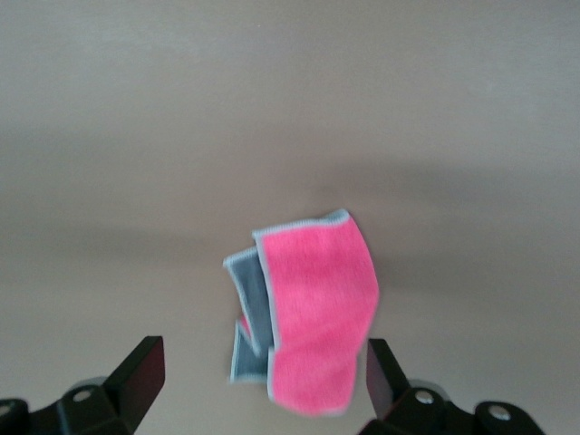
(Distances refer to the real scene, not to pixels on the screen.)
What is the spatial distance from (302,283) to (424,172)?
153 millimetres

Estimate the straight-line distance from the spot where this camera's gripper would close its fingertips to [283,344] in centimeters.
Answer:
20.1

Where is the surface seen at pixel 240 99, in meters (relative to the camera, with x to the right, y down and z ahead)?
(-0.043, -0.101, 0.294)

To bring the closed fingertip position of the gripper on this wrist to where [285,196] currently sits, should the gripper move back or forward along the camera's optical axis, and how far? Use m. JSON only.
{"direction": "forward", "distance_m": 0.157}

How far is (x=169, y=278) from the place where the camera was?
0.35 m

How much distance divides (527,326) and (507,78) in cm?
25.3

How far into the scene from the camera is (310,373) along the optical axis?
0.37 meters

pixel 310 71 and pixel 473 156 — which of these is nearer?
pixel 310 71

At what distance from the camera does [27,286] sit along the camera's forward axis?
34.9cm

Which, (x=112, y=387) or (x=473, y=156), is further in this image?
(x=473, y=156)

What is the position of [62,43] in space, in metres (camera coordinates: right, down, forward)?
(-0.185, -0.141, 0.279)

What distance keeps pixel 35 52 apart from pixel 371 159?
0.955 feet

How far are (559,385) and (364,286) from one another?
0.860ft

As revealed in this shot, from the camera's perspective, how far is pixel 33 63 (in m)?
0.28

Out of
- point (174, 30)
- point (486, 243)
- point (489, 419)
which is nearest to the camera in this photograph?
point (489, 419)

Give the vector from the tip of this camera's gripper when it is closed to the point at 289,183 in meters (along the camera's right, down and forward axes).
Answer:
(0.008, -0.092, 0.154)

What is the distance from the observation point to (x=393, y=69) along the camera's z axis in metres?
0.29

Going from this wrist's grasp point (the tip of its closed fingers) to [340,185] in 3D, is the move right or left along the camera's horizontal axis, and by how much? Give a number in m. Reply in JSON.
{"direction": "right", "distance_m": 0.054}

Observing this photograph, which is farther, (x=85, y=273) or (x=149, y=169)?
(x=85, y=273)

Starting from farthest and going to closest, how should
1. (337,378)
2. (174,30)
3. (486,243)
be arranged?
(337,378), (486,243), (174,30)

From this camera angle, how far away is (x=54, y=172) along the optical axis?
12.30 inches

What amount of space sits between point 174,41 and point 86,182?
14.8 cm

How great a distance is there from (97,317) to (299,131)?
11.00 inches

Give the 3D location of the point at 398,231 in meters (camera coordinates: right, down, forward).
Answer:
(0.100, 0.012, 0.332)

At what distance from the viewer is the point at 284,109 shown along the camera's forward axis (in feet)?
0.97

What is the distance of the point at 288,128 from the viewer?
30.2 centimetres

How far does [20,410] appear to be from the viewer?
10.0 centimetres
